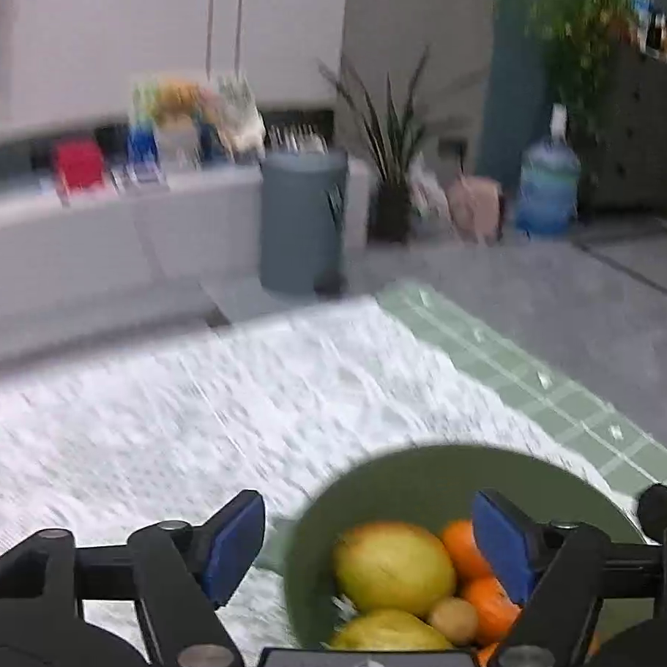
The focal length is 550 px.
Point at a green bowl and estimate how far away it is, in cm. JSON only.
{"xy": [428, 487], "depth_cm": 33.0}
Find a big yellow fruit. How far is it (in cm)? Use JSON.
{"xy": [384, 564], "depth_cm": 27.7}
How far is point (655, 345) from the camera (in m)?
1.56
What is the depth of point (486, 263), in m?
1.95
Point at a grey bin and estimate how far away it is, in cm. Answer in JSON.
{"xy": [302, 200], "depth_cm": 143.7}
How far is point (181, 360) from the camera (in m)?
0.52
